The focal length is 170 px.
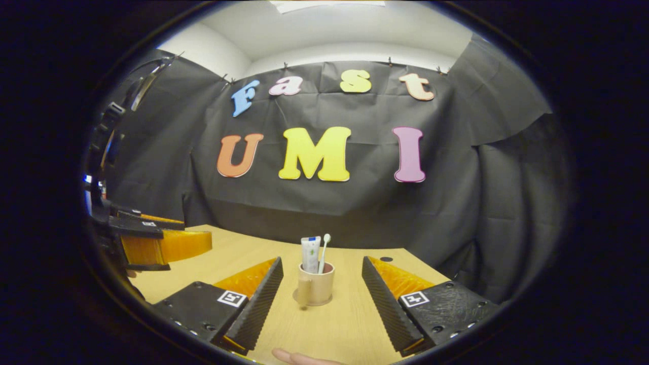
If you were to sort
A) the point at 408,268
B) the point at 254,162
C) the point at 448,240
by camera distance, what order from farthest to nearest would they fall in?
the point at 254,162, the point at 448,240, the point at 408,268

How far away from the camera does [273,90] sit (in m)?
0.979

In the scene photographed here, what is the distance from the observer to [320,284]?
0.888 ft

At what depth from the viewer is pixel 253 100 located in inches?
38.65

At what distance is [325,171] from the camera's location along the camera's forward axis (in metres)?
0.779

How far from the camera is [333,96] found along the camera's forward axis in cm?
88.8

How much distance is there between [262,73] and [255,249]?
1594mm

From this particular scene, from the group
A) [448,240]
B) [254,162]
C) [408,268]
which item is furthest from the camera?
[254,162]

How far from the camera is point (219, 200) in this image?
0.808 meters

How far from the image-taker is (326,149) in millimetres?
807

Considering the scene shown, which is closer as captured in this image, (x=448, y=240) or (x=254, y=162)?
(x=448, y=240)

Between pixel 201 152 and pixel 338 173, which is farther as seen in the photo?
pixel 201 152

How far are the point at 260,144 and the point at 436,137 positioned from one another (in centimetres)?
98.2

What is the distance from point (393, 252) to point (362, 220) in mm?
227

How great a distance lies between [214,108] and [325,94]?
102.1cm

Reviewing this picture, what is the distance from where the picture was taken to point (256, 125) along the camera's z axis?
2.986 feet

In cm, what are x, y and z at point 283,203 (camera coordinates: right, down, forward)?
(-20.2, 9.0, 75.5)

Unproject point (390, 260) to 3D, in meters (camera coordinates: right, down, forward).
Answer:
(0.254, 0.331, 0.542)

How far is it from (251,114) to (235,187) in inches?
23.41

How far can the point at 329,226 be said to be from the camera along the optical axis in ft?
2.372

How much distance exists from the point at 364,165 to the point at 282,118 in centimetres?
59.3

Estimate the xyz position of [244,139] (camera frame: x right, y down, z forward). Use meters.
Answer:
(-0.523, -0.340, 0.902)

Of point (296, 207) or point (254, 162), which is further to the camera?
point (254, 162)
